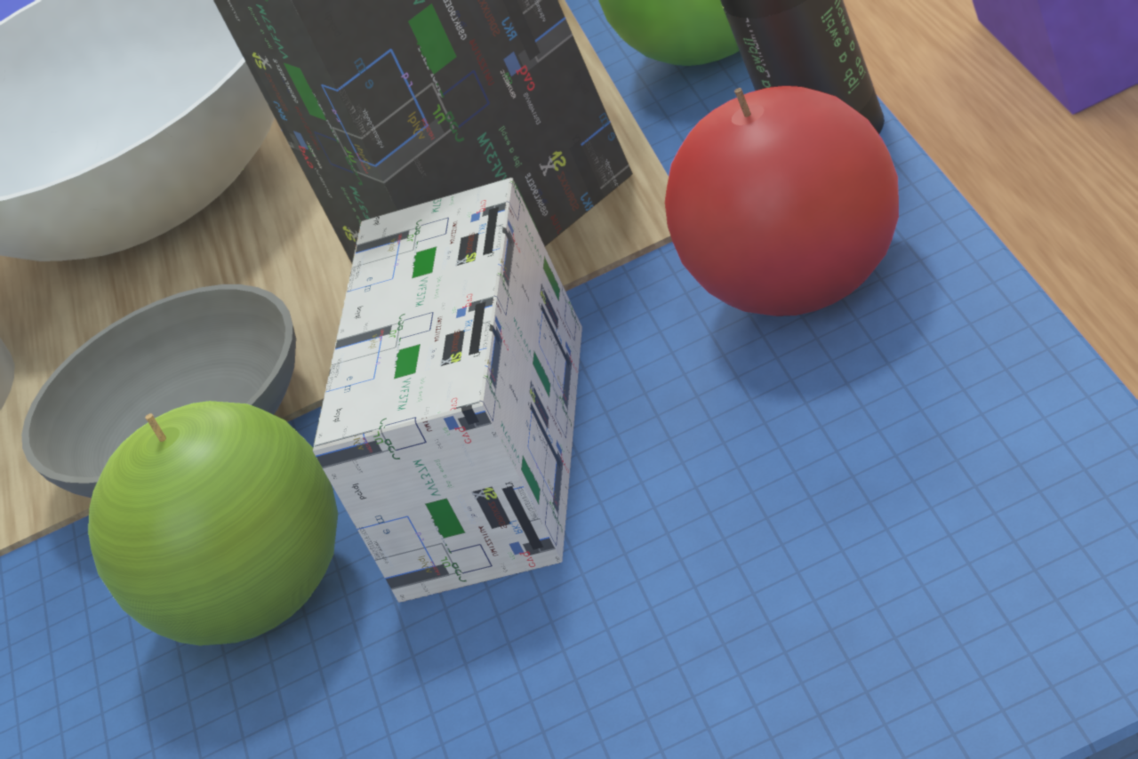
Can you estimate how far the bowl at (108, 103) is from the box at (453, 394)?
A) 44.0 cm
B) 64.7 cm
A
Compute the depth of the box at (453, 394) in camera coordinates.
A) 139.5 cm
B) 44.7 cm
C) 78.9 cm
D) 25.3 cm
C
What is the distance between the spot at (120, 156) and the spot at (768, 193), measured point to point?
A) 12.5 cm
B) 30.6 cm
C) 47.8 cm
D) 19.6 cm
B
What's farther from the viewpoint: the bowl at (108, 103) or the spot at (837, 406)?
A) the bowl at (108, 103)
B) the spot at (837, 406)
A
